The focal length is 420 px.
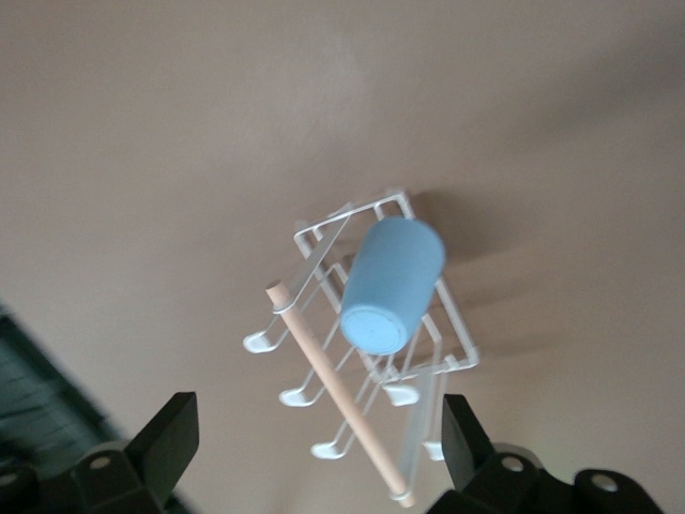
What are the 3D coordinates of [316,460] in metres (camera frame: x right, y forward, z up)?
(-0.050, 0.697, -0.336)

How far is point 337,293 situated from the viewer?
510 millimetres

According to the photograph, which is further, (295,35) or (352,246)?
(352,246)

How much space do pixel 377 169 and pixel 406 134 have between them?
0.045m

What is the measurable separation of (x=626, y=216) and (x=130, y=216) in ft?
1.855

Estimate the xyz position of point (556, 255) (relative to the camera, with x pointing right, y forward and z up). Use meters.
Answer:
(0.207, 0.406, 0.006)

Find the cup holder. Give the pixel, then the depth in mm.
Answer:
(455, 327), 478 mm

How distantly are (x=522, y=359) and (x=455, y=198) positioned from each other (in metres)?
0.211

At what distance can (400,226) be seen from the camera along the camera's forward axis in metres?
0.359

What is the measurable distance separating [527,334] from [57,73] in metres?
0.607

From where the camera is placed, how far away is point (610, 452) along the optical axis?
19.97 inches

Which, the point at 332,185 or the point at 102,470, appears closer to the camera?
the point at 102,470

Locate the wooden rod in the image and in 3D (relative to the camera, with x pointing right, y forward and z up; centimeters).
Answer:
(337, 391), at (-0.7, 33.3, -10.4)

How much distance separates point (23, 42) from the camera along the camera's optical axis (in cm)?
46.1

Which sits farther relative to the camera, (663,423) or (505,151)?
(663,423)

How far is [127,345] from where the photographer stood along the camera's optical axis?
27.05 inches

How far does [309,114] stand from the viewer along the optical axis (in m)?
0.407

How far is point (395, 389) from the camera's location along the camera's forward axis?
33.8 cm

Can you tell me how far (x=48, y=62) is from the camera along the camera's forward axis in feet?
1.523
